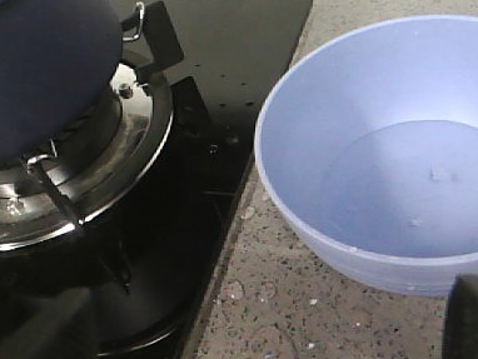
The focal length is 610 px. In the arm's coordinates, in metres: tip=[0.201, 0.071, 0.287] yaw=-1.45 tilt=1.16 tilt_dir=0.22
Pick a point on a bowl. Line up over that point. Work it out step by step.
Bowl: at (434, 148)
Where the gripper would land: below the image
Offset right in the image ≈ 0.060 m
Offset up in the image ≈ 0.175 m
Image right, in the arm's axes = (cos(yaw), sin(yaw)) = (cos(-1.45), sin(-1.45)) = (0.121, -0.993)
Image up, in the arm's axes = (-sin(yaw), cos(yaw)) = (0.993, 0.121)
Move = offset right × image right + offset up × image up = 0.060 × (0.121, -0.993) + 0.175 × (0.993, 0.121) = (0.181, -0.038) m
Goal = tip + move = (0.201, 0.071) + (0.181, -0.038) = (0.382, 0.033) m
Distance to move = √(0.181² + (-0.038)²) = 0.185 m
Lined up before the move (within 0.02 m)? 0.185 ≥ 0.02, so no
